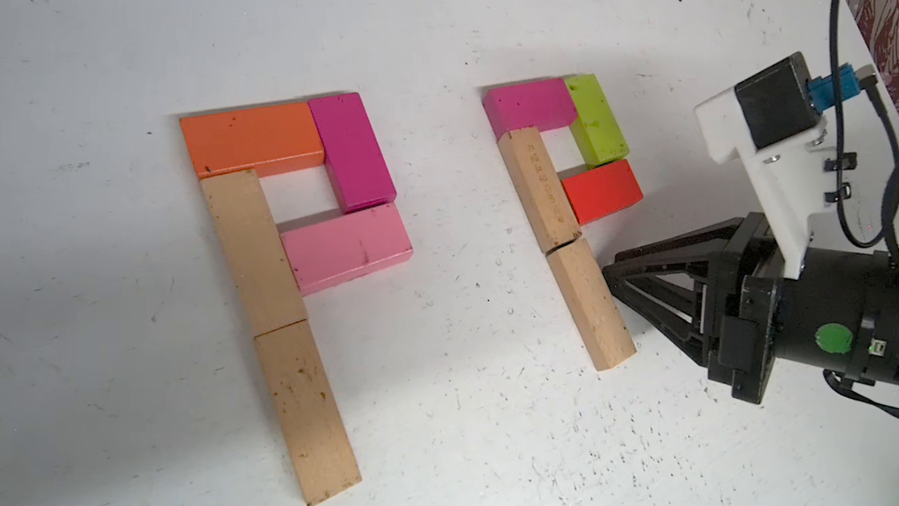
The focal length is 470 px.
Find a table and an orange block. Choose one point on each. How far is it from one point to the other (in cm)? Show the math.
Table: pixel (48, 55), depth ≈ 22.1 cm
Orange block: pixel (249, 146), depth ≈ 23.3 cm
Offset across the image ≈ 9.6 cm
Depth offset = 23.3 - 22.1 = 1.2 cm
Total distance = sqrt(offset across the image^2 + depth offset^2) = sqrt(9.6^2 + 1.2^2) = 9.7 cm
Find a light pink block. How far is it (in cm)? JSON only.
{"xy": [350, 251], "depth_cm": 23.9}
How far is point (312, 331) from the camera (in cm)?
23.7
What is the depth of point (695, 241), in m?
0.281
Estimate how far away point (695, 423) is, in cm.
31.6
